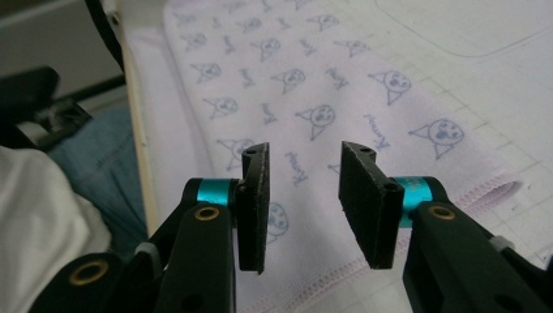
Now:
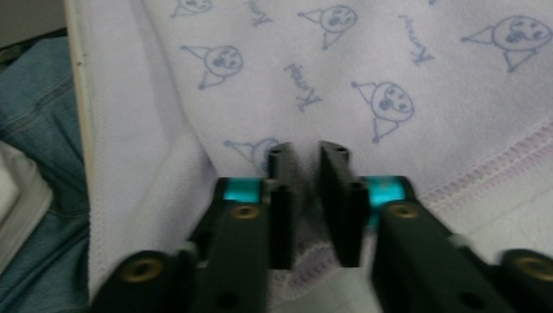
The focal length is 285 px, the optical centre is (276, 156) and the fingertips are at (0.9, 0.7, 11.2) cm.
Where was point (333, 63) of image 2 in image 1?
[317, 151]
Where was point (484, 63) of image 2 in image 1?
[422, 151]
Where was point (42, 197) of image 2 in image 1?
[104, 238]
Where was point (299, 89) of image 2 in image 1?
[294, 171]
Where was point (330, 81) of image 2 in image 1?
[314, 165]
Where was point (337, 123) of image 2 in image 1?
[318, 195]
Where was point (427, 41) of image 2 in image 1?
[385, 132]
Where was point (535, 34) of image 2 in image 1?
[453, 134]
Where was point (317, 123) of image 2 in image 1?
[305, 195]
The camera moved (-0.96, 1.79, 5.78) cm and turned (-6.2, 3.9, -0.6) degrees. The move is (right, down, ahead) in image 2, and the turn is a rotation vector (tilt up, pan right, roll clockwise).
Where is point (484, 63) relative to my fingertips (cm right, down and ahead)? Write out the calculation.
In image 1: (422, 151)
Lens distortion: small
With the camera's turn undone = (422, 151) rotated by (6.2, -3.9, 0.6) degrees = (399, 122)
Shift in x = 399 - 484 = -85 px
Pixels from centre = 399 - 276 = 123 px
Depth = (focal length · move right - pixels from centre · move ahead) / shift = (285 · (-0.96) - 123 · 5.78) / (-85) = (-273.6 - 710.94) / (-85) = -984.54 / (-85) = 11.6 cm
Right of the camera = (x - centre x) · depth / focal length = (484 - 276) · 11.6 / 285 = 8.5 cm
Down from the camera = (y - centre y) · depth / focal length = (63 - 156) · 11.6 / 285 = -3.8 cm
Offset = (right, down, depth) - fingertips = (8.5, -3.8, 11.6) - (0.9, 0.7, 11.2) = (7.6, -4.5, 0.4) cm
Between the fingers? no
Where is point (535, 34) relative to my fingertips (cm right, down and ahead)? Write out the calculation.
In image 1: (453, 134)
Lens distortion: small
With the camera's turn undone = (453, 134) rotated by (6.2, -3.9, 0.6) degrees = (430, 106)
Shift in x = 430 - 535 = -105 px
Pixels from centre = 430 - 276 = 154 px
Depth = (focal length · move right - pixels from centre · move ahead) / shift = (285 · (-0.96) - 154 · 5.78) / (-105) = (-273.6 - 890.12) / (-105) = -1163.72 / (-105) = 11.1 cm
Right of the camera = (x - centre x) · depth / focal length = (535 - 276) · 11.1 / 285 = 10.1 cm
Down from the camera = (y - centre y) · depth / focal length = (34 - 156) · 11.1 / 285 = -4.8 cm
Offset = (right, down, depth) - fingertips = (10.1, -4.8, 11.1) - (0.9, 0.7, 11.2) = (9.2, -5.5, -0.1) cm
Between the fingers? no
